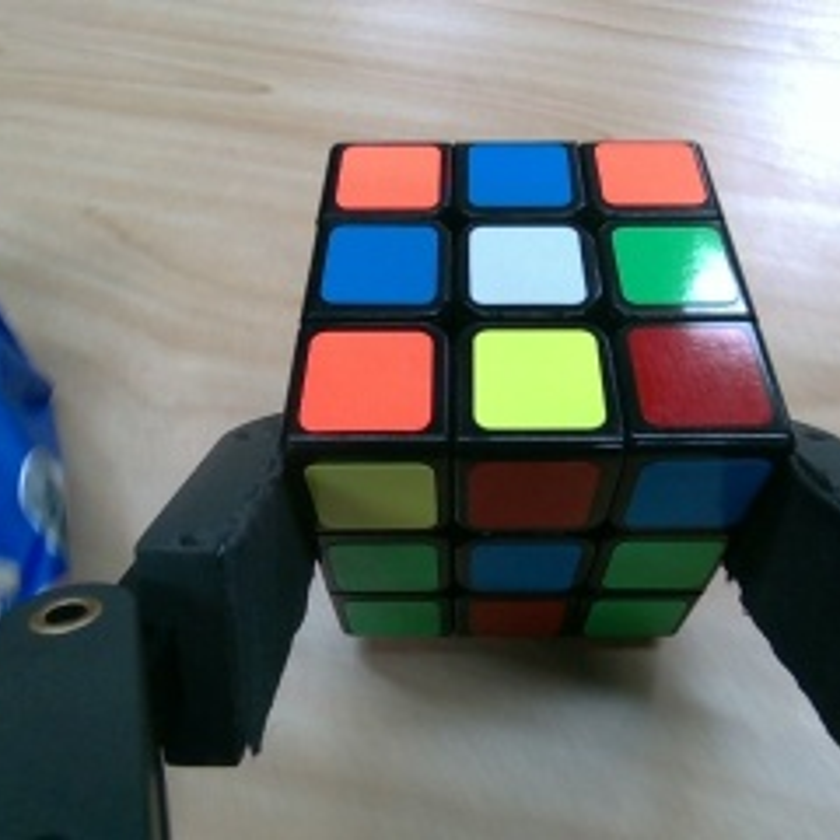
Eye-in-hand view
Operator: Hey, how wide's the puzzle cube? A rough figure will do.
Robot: 2 inches.
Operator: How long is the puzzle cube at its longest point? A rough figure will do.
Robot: 3 inches.
